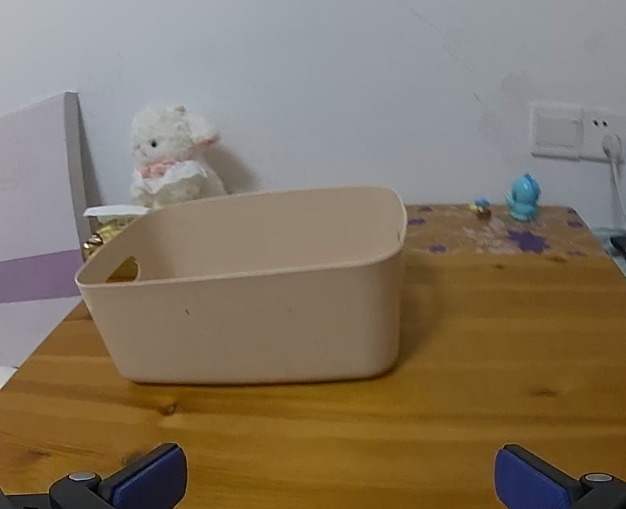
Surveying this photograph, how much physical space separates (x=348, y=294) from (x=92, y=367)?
31.3 centimetres

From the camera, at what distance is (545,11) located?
0.63 meters

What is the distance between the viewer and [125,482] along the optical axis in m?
0.09

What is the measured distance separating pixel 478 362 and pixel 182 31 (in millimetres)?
692

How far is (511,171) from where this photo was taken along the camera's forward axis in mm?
752

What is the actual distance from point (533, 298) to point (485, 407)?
0.19 metres

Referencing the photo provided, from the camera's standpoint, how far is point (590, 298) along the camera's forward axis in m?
0.48

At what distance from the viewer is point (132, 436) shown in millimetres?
379

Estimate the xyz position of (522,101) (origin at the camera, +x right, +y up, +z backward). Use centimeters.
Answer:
(32.6, 25.7, -70.1)

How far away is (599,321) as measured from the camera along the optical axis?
1.442ft

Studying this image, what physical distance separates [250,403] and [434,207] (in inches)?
19.65

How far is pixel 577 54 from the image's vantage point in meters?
0.65

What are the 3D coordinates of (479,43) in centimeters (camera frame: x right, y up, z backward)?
(24.9, 34.0, -67.7)

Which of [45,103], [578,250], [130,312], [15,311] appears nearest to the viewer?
[130,312]

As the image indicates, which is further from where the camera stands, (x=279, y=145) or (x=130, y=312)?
(x=279, y=145)

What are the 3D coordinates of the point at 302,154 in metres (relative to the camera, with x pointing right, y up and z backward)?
(-0.019, 0.170, -0.804)

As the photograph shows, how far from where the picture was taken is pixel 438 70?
27.87 inches

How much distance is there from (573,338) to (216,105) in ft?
2.14

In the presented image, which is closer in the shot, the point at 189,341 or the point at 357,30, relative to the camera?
the point at 189,341

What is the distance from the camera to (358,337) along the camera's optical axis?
1.240 ft

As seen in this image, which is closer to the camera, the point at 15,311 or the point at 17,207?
the point at 17,207

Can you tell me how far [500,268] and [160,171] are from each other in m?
0.52

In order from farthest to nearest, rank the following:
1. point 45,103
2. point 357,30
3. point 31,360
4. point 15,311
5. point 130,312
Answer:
point 15,311 → point 45,103 → point 357,30 → point 31,360 → point 130,312
